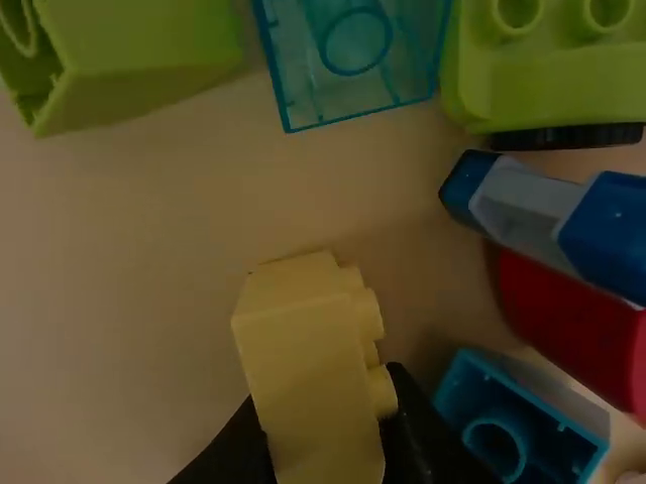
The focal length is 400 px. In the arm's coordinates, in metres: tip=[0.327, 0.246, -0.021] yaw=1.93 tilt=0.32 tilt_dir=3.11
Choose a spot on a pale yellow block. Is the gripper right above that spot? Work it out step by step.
Pale yellow block: at (308, 353)
Spot straight below the gripper: (333, 388)
Error right in the image: about -0.007 m
Error up in the image: about 0.021 m
Image right, in the arm's axes = (cos(yaw), sin(yaw)) = (cos(1.93), sin(1.93)) = (-0.352, 0.936)
Image up, in the arm's axes = (-sin(yaw), cos(yaw)) = (-0.936, -0.352)
Move = error right * image right + error up * image up = -0.007 * (-0.352, 0.936) + 0.021 * (-0.936, -0.352) = (-0.017, -0.014) m
Target = tip + move = (0.327, 0.246) + (-0.017, -0.014) = (0.310, 0.232) m
Length of the move = sqrt((-0.017)^2 + (-0.014)^2) = 0.022 m
Lined up (within 0.02 m)? 0.022 >= 0.02, so no
